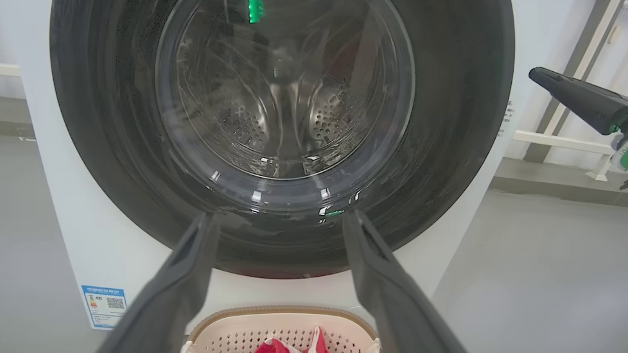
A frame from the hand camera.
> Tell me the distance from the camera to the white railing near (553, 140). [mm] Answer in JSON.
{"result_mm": 1370}
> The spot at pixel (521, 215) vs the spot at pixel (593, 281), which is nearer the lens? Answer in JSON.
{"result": "spot at pixel (593, 281)"}
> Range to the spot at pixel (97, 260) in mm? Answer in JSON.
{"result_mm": 461}
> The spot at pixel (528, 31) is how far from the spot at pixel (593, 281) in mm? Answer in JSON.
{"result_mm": 1131}
